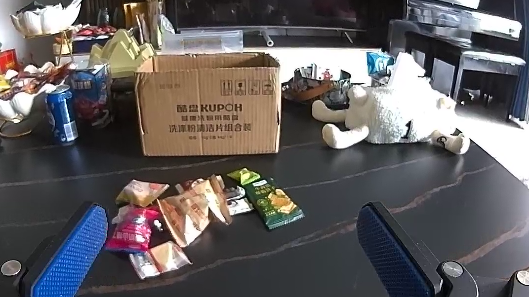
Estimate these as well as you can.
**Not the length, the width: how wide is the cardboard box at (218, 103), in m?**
0.226 meters

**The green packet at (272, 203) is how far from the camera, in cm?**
38.2 centimeters

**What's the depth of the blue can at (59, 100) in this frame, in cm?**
51.0 centimeters

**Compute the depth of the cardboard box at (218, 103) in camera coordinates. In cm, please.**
47.2 centimeters

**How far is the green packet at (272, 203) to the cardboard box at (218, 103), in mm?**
177 millimeters

